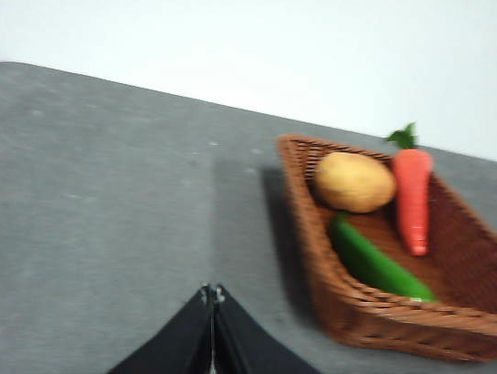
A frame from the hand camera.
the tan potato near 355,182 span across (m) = 0.062
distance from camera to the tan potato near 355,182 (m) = 0.420
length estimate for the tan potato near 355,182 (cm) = 9.1
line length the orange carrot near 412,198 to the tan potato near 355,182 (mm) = 69
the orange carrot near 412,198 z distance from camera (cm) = 43.6
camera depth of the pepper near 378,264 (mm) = 331
